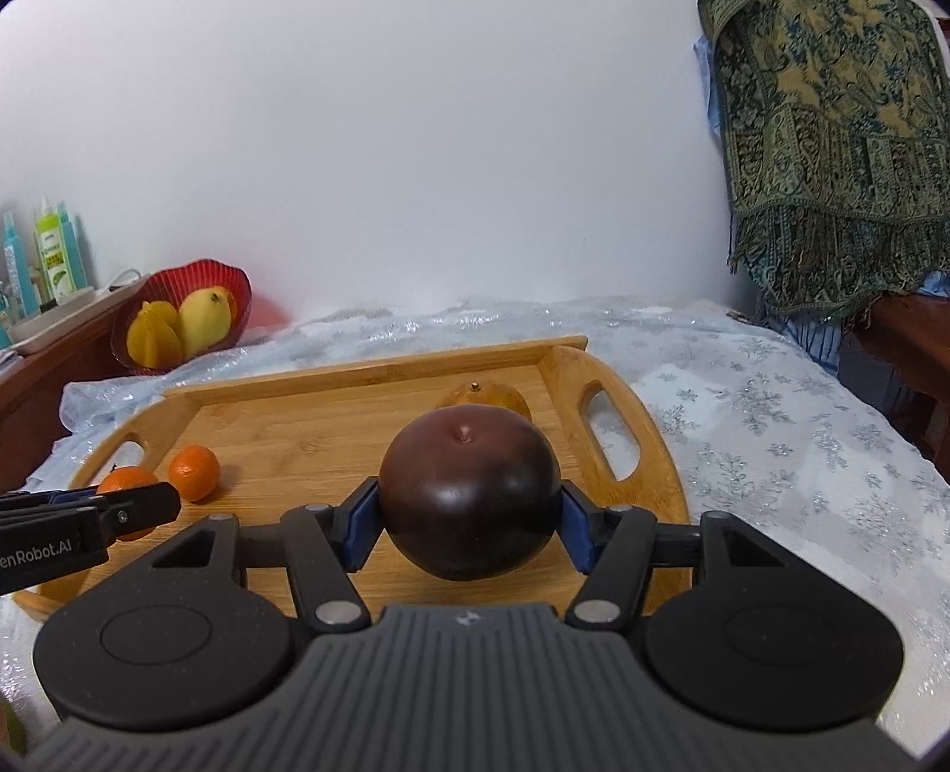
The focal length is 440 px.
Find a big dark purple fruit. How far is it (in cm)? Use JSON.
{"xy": [469, 490], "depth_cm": 11.2}
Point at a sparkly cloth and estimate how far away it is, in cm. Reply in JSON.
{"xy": [772, 415], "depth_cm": 27.2}
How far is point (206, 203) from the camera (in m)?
0.58
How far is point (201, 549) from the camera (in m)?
0.07
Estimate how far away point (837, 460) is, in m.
0.22
